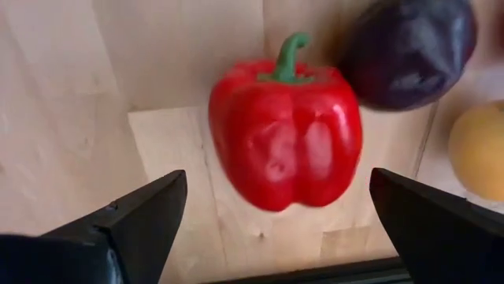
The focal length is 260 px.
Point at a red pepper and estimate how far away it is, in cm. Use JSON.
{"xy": [283, 134], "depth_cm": 10.9}
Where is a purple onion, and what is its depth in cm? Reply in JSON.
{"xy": [409, 47], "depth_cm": 12.1}
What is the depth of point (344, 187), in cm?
12.6
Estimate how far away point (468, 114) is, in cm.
17.6
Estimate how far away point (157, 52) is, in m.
0.153
